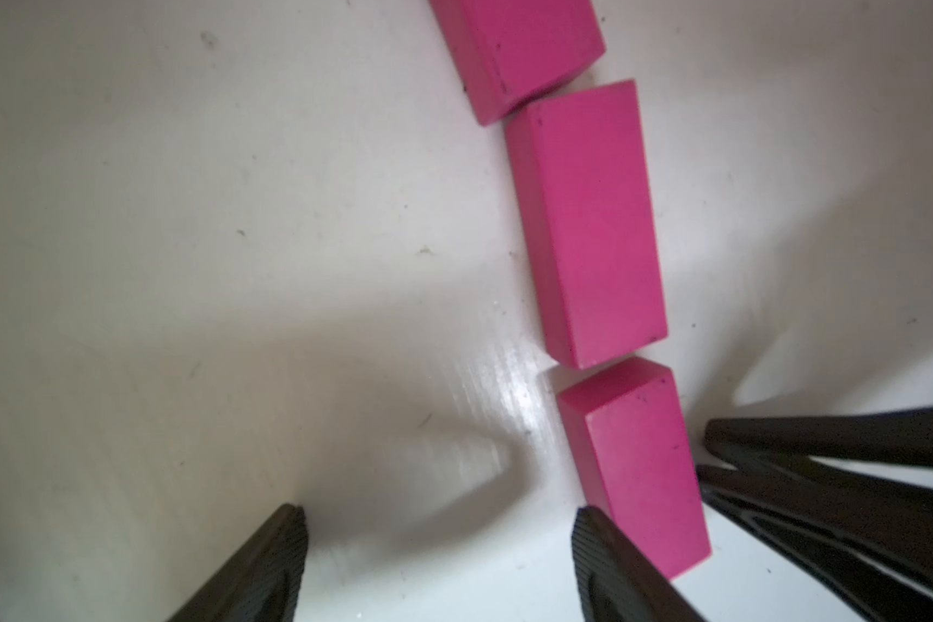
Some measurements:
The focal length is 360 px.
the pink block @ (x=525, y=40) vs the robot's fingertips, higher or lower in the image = higher
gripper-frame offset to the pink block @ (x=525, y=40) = 2 centimetres right; 10 centimetres up; 3 centimetres forward
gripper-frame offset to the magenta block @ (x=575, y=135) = 3 centimetres right; 9 centimetres up; 3 centimetres forward
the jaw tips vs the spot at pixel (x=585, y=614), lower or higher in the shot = higher
